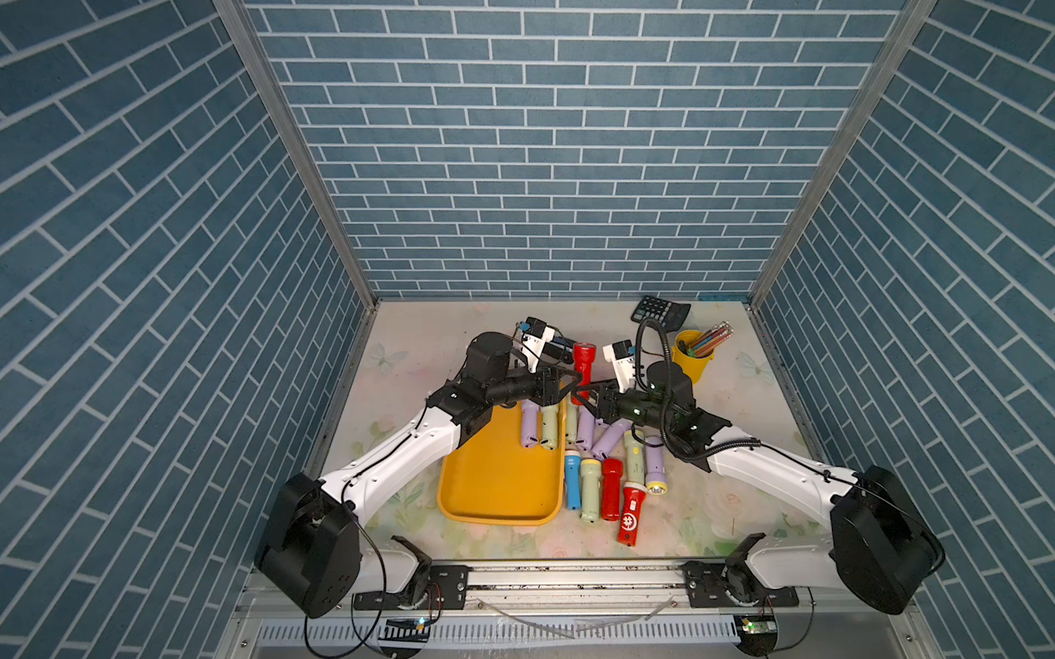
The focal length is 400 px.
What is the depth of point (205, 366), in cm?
67.0
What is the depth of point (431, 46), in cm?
77.4
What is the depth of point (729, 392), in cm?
103.5
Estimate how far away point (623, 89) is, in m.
0.830
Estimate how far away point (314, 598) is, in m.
0.412
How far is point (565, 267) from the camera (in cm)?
119.6
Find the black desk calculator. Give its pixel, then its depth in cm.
(663, 314), 117.7 cm
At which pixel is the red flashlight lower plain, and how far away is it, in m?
(611, 479), 0.863 m
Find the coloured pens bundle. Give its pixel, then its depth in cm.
(704, 346), 97.8 cm
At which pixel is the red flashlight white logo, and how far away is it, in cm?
(633, 497), 83.2 cm
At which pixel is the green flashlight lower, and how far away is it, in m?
(590, 469), 0.865 m
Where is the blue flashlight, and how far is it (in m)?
(573, 458), 0.882 m
